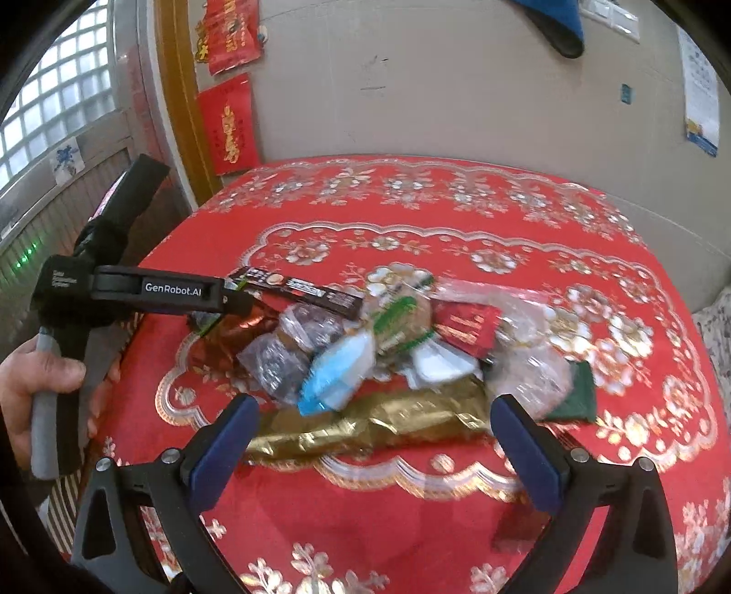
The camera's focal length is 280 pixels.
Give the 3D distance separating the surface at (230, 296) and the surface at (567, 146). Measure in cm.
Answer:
approx. 67.3cm
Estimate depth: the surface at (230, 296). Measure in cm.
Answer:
approx. 19.2cm
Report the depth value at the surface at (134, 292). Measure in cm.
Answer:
approx. 11.2cm
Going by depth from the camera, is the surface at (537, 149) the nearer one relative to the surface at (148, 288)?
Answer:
nope
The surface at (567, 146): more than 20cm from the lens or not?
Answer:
yep
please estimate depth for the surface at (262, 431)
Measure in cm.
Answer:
approx. 14.3cm
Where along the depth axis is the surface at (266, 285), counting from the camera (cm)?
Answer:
approx. 25.5cm
